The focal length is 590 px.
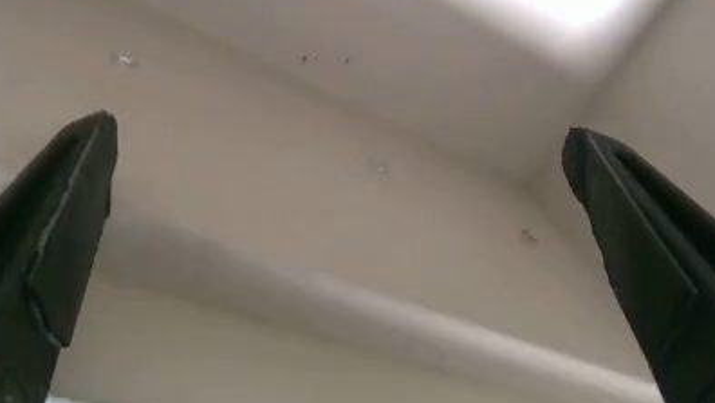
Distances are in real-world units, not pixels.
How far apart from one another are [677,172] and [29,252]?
0.24 meters

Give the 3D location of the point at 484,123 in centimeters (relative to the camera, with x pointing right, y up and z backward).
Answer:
(6.0, 3.8, -28.8)

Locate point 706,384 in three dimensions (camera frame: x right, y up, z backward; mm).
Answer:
(50, -26, -93)

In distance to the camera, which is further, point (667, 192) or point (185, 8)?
point (185, 8)

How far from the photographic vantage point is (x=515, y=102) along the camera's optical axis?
287 millimetres

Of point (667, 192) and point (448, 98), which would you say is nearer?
point (667, 192)

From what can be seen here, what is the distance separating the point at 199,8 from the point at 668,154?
20.1cm

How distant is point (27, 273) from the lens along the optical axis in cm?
8.3

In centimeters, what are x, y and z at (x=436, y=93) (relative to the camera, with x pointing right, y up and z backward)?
(3.5, 5.0, -27.4)

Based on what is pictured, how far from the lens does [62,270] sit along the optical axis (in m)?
0.09

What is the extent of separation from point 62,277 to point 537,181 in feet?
0.83

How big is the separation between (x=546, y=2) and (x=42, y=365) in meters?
0.25

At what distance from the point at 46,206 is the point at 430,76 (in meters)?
0.21

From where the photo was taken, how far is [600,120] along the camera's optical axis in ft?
0.94

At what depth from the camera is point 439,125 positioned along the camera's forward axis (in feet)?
0.93

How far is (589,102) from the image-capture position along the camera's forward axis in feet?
0.96

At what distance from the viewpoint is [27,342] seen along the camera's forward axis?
0.274 ft

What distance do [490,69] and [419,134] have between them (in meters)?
0.04

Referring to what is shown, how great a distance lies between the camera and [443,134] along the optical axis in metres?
0.28

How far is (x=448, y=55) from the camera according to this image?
26.7 centimetres

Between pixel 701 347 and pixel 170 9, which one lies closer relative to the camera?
pixel 701 347
